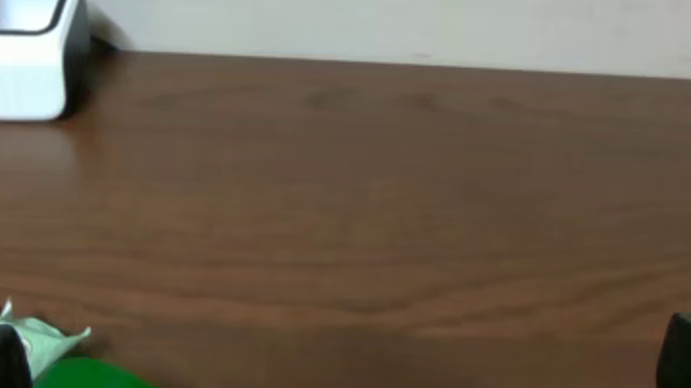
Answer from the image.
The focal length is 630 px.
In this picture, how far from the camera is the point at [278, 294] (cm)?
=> 34.2 cm
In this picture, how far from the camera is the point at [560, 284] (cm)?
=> 36.3 cm
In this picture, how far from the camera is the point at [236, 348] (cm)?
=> 31.1 cm
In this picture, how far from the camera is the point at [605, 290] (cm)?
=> 36.3 cm
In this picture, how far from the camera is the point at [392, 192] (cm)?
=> 42.7 cm
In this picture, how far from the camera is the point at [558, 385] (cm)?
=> 30.7 cm
